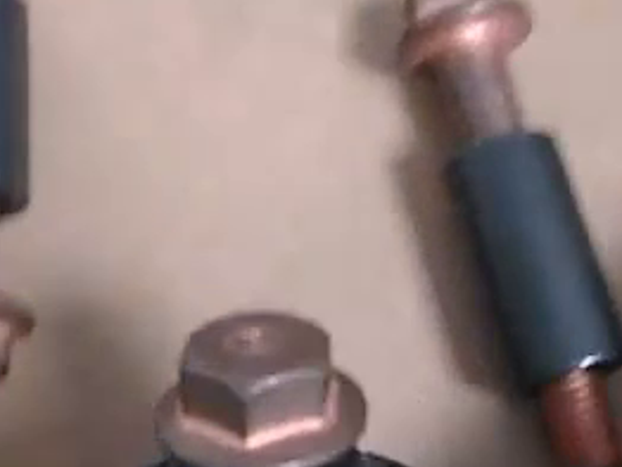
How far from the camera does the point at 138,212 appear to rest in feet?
0.507

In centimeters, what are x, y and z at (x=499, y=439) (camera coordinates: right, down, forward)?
(2.5, 2.8, 14.1)

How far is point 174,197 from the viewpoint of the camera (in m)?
0.155

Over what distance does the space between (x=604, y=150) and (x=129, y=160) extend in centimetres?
6.8

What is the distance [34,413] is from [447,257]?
6.1 cm

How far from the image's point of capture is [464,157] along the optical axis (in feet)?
0.477

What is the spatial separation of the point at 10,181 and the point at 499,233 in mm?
67

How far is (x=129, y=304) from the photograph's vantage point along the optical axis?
0.151 m

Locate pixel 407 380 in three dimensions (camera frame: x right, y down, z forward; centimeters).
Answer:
(1.3, 2.0, 14.5)

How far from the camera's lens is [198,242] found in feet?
0.501

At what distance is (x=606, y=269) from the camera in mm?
147

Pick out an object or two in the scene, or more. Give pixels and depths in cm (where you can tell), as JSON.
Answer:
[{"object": "copper bolt", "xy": [262, 399]}, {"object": "open cardboard box", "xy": [259, 124], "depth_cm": 15.7}]

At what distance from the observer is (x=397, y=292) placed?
0.487 ft

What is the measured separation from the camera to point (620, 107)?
6.07 inches

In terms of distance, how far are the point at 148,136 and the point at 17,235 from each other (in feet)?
0.077
